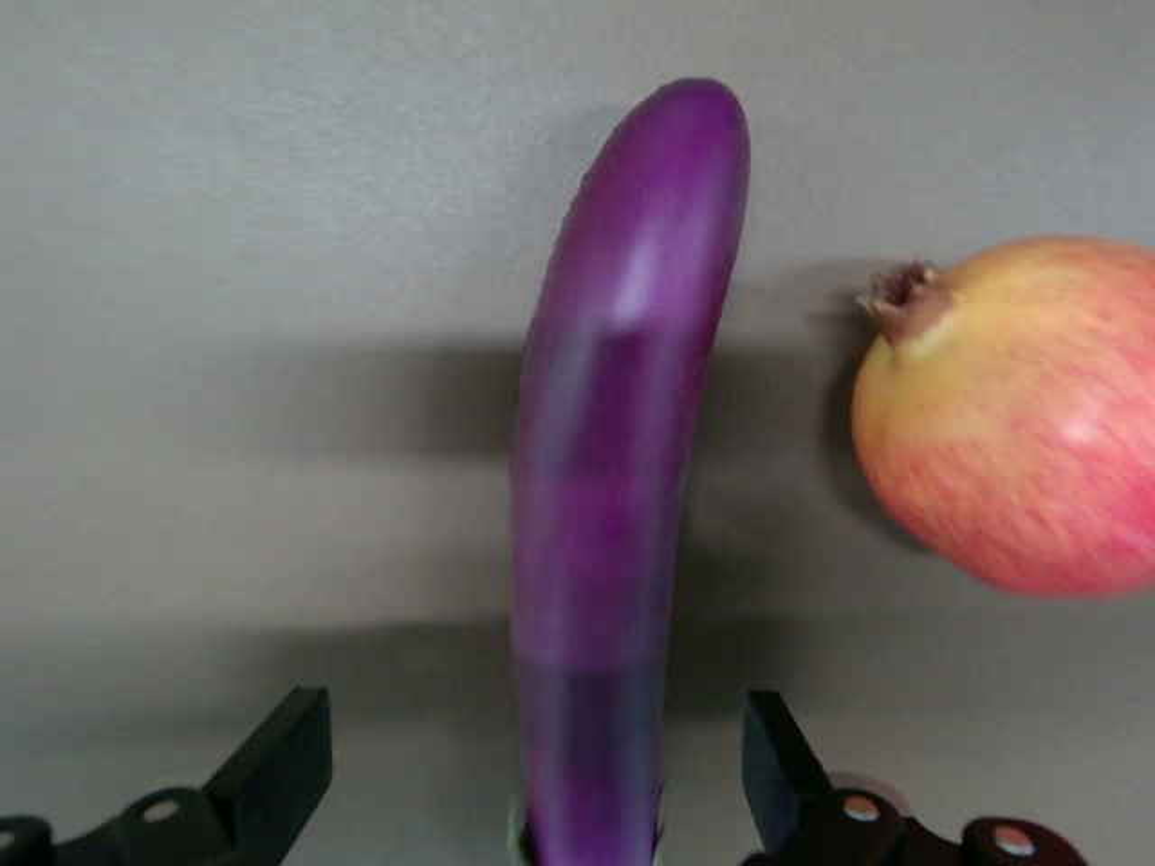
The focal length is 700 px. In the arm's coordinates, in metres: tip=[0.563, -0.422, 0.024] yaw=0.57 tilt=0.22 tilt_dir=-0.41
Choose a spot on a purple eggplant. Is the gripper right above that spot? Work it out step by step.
Purple eggplant: at (614, 451)
Going straight down, the gripper lands at: (539, 705)
Gap right in the picture ≈ 0.017 m
Gap up in the picture ≈ 0.063 m
Picture right, in the arm's axes = (cos(yaw), sin(yaw)) = (cos(0.57), sin(0.57)) = (0.842, 0.540)
Picture up, in the arm's axes = (-sin(yaw), cos(yaw)) = (-0.540, 0.842)
Move = gap right × picture right + gap up × picture up = 0.017 × (0.842, 0.540) + 0.063 × (-0.540, 0.842) = (-0.020, 0.062) m
Goal = tip + move = (0.563, -0.422) + (-0.020, 0.062) = (0.543, -0.360) m
Length of the move = √((-0.020)² + 0.062²) = 0.065 m
Lined up (within 0.02 m)? 0.065 ≥ 0.02, so no
